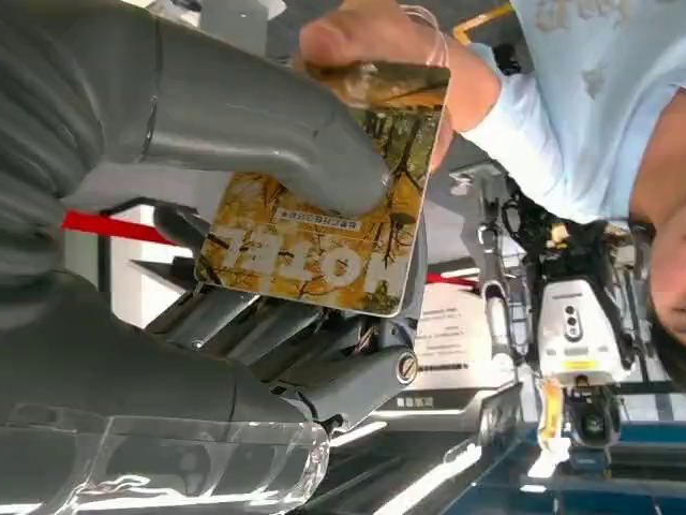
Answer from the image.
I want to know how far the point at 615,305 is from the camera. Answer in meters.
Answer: 1.63m
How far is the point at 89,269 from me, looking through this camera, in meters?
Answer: 3.68m
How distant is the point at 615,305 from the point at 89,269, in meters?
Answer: 3.58m
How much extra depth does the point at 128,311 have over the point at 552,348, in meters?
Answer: 1.86m
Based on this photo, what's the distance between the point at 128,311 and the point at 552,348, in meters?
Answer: 3.01m
